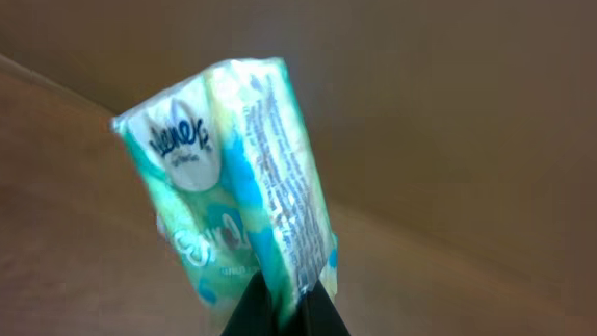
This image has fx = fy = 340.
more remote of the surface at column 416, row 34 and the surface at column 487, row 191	the surface at column 487, row 191
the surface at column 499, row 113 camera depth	0.339 metres
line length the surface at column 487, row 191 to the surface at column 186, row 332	0.406 metres
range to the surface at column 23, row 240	0.415 metres
